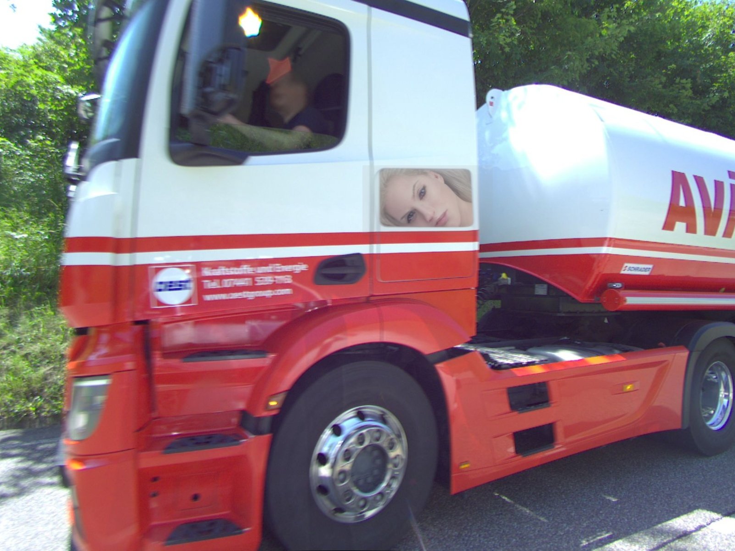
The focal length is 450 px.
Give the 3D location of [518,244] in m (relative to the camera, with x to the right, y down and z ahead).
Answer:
(1.00, -0.20, 3.07)

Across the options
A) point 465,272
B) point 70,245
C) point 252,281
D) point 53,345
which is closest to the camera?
point 252,281

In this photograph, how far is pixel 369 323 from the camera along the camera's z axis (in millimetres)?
2720

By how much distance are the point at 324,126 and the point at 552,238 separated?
2.91 m

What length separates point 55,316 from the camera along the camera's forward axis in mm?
5549

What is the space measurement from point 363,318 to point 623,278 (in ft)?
8.76

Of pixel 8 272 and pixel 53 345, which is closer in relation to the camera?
pixel 53 345

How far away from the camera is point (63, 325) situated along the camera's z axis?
5.51 metres

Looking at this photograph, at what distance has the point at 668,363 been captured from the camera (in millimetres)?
3834

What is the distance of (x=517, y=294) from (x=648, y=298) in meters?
1.59

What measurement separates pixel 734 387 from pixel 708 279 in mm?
1204

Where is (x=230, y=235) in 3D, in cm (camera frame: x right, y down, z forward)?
(-68, -19, 223)

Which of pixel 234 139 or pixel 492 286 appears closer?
pixel 234 139

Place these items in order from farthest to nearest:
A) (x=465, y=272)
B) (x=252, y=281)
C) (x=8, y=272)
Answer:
(x=8, y=272)
(x=465, y=272)
(x=252, y=281)

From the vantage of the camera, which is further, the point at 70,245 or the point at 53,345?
the point at 70,245

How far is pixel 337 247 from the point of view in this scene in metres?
2.40

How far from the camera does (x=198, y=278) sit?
2.68 m

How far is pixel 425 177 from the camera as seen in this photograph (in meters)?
2.66

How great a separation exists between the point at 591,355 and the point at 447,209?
5.39 feet

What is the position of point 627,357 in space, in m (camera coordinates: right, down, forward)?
(1.99, 0.61, 3.55)

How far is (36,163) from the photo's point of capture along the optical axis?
7.67m

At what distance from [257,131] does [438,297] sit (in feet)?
4.60

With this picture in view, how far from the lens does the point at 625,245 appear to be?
3.96 meters
